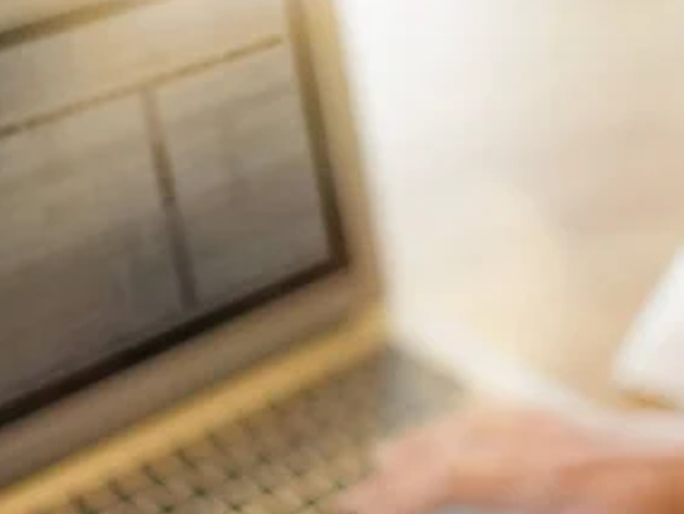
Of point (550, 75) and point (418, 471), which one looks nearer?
point (418, 471)

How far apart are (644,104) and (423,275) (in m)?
0.33

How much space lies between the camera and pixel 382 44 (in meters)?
1.51

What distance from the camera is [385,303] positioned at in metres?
1.08

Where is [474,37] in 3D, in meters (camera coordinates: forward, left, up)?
(1.50, -0.13, 0.21)

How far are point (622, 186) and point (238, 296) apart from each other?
39cm

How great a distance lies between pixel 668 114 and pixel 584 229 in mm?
208

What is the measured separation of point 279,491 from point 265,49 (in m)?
0.27

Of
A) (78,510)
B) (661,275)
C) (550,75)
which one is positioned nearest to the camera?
(78,510)

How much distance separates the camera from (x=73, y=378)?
95 cm

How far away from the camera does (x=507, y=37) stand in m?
1.50

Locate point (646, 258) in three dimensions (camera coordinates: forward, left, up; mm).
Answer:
(1159, -224, -1)

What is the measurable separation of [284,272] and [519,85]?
474mm

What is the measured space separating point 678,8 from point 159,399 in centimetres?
76

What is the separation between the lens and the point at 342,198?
1035 mm

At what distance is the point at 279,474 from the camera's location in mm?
946

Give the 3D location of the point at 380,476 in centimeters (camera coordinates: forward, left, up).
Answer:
(93, -2, -13)

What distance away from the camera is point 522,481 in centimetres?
92

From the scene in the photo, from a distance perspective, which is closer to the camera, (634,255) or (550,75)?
(634,255)

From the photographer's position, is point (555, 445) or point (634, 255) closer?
point (555, 445)

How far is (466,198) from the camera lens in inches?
49.4

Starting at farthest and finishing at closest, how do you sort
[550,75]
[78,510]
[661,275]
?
[550,75]
[661,275]
[78,510]

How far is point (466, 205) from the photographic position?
1.24 meters
